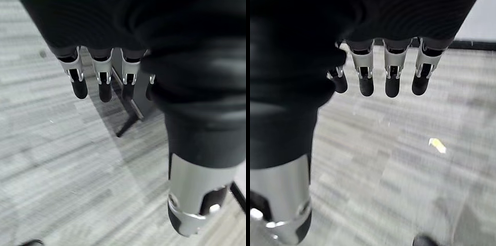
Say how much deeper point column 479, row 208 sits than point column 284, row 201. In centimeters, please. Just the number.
46.5
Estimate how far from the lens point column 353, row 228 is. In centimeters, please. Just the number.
63.9
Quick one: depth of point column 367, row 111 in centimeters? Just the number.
84.2
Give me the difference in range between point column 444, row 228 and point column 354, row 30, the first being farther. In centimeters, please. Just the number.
46.6
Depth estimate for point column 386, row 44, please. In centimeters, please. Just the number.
12.5
